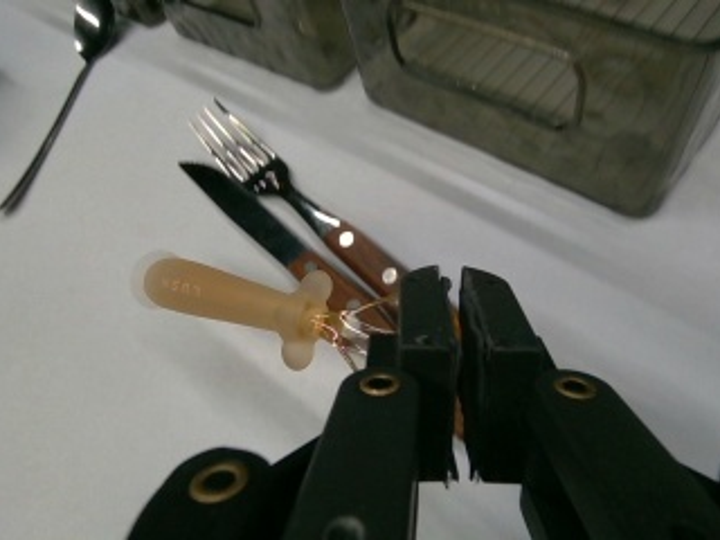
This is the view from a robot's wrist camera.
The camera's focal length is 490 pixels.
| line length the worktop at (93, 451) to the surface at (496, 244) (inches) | 6.8 |
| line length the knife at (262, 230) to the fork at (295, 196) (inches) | 0.9 |
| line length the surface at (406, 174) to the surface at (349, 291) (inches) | 2.6 |
